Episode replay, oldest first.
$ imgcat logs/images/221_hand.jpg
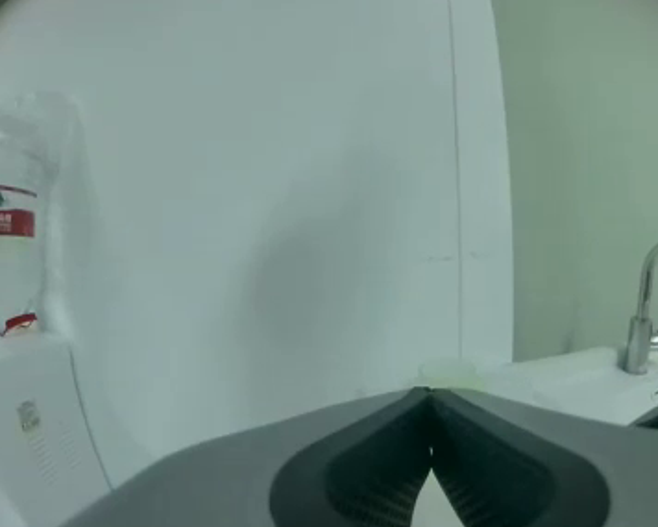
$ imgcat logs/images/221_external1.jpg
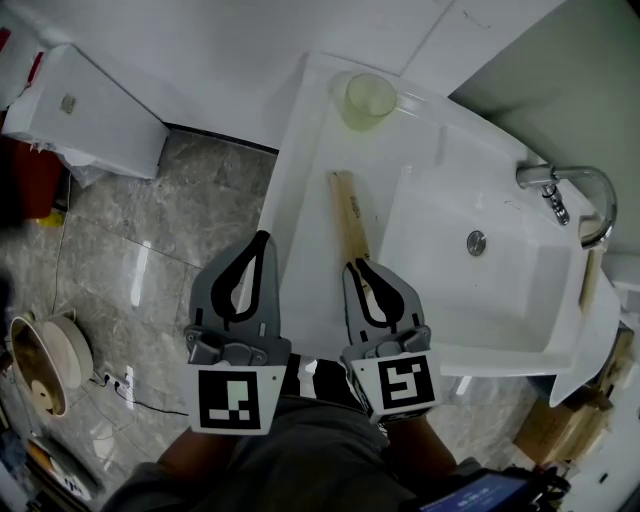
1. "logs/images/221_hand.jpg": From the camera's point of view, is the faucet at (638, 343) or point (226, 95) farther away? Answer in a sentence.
Point (226, 95) is further away.
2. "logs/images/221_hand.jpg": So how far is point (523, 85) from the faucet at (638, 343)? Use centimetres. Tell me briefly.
Around 74.1 cm, point to point.
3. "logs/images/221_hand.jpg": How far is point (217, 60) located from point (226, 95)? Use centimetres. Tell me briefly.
About 10.5 cm apart.
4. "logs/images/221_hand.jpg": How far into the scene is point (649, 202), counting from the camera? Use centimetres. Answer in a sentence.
I'd estimate 48.0 cm.
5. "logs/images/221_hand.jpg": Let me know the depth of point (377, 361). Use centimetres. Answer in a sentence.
I'd say 44.2 cm.
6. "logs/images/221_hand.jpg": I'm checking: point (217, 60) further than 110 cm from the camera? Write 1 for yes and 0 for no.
0
